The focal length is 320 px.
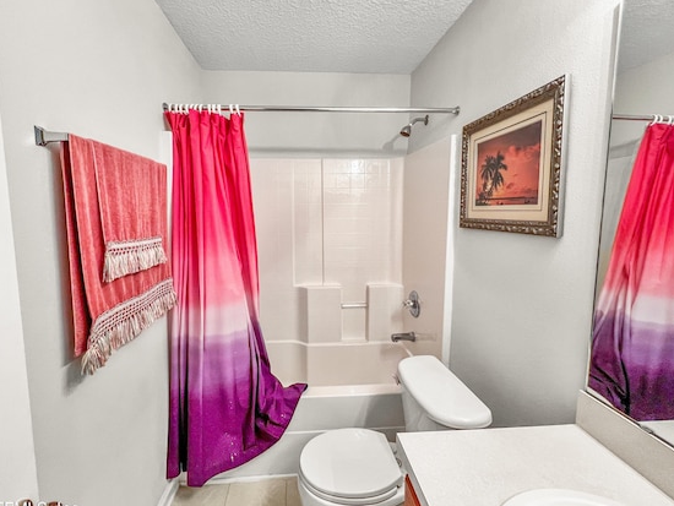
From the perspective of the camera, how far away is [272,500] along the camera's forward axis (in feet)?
5.29

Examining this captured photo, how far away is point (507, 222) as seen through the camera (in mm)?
1261

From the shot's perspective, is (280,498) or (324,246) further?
(324,246)

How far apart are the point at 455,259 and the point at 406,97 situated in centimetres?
133

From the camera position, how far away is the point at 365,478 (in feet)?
4.10

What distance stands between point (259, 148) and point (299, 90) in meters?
0.50

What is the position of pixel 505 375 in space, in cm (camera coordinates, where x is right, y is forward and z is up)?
(66, 131, -48)

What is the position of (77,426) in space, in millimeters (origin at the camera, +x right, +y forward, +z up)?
(-765, 905, -510)

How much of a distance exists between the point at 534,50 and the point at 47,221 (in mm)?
1593

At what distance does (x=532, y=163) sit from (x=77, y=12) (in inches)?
60.5

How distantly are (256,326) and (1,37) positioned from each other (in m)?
1.41

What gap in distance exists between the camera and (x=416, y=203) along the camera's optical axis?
2.16m

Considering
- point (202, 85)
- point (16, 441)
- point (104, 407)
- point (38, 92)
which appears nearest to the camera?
point (16, 441)

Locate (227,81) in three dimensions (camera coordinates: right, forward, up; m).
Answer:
(-0.77, 2.11, 1.20)

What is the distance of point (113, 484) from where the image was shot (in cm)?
110

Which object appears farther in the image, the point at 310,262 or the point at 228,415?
the point at 310,262

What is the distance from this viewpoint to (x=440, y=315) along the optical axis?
1.76m

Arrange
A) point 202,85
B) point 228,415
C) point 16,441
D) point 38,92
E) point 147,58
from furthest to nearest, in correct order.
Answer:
point 202,85 → point 228,415 → point 147,58 → point 38,92 → point 16,441

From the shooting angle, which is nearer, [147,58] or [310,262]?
[147,58]

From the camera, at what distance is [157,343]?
4.71 ft

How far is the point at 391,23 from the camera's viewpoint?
160 centimetres

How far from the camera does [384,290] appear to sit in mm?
2424

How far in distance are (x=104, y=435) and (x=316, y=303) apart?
58.5 inches
